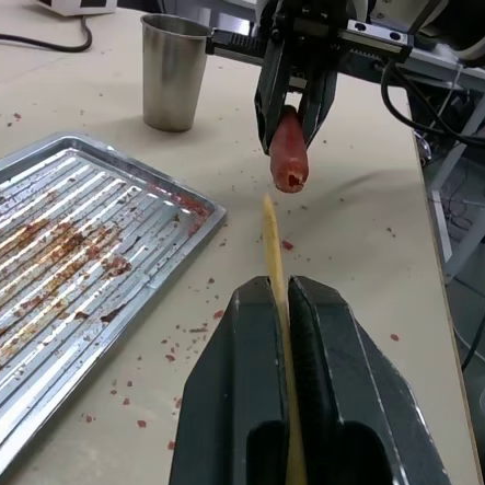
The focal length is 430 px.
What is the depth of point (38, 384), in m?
0.18
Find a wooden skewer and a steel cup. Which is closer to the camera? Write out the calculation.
Wooden skewer: pixel (274, 246), depth ~ 14.3 cm
Steel cup: pixel (171, 73), depth ~ 36.0 cm
Comparison: 14.3 < 36.0
Closer: wooden skewer
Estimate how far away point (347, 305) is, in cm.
7.8
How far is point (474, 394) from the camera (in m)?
0.39
